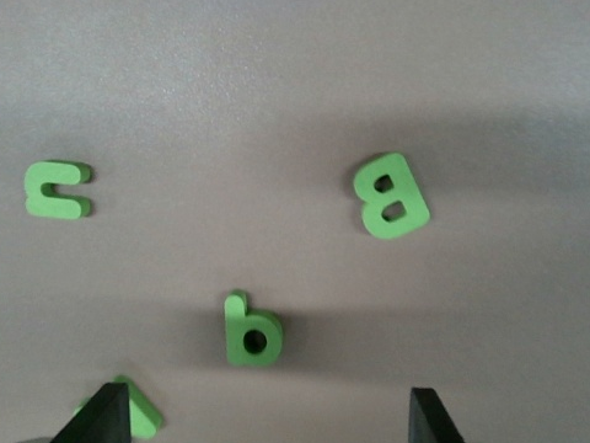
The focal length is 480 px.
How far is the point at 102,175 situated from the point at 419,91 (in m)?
0.134

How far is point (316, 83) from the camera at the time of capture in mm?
187

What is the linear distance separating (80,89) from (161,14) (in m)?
0.045

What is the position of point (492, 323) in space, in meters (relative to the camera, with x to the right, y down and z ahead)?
(0.085, 0.044, 0.203)

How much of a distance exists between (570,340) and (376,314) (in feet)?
0.278

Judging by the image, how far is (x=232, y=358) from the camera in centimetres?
20.7

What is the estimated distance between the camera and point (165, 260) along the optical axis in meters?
0.207

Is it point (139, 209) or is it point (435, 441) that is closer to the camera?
point (435, 441)

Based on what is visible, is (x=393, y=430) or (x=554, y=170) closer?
(x=554, y=170)

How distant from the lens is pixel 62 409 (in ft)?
0.746

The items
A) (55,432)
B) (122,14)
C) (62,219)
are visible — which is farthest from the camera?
(55,432)

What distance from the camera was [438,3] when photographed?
0.178 m

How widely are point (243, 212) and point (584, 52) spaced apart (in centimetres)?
14.5

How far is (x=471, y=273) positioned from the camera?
0.199 m

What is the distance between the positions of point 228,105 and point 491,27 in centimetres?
10.5

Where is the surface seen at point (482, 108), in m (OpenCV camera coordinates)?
(0.073, -0.044, 0.185)

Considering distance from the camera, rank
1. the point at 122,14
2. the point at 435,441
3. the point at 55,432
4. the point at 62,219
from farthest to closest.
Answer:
1. the point at 55,432
2. the point at 62,219
3. the point at 122,14
4. the point at 435,441

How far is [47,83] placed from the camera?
0.194 metres

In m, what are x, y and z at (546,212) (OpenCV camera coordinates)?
(0.102, -0.004, 0.192)

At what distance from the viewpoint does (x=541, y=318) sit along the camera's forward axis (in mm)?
202

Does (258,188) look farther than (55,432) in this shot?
No

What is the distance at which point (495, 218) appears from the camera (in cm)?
19.4

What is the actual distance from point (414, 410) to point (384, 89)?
4.60 inches
